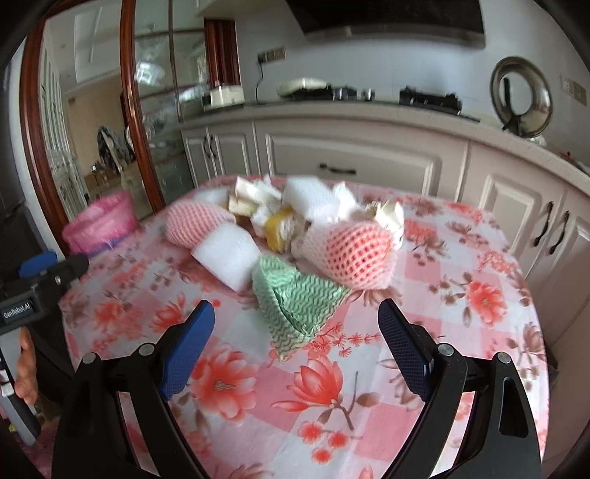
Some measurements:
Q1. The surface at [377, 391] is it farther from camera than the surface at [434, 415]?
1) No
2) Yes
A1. 2)

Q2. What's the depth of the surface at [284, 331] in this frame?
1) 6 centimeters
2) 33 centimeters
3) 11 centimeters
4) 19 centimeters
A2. 4)

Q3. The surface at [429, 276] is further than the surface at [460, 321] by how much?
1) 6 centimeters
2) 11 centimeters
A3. 1)

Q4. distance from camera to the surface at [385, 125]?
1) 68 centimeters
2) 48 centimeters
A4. 2)

